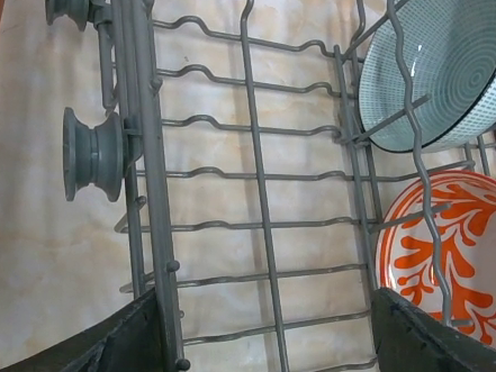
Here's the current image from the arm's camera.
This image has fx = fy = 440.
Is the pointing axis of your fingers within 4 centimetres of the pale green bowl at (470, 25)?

No

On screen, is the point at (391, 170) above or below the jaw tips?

Above

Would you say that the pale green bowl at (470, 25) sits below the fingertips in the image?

No

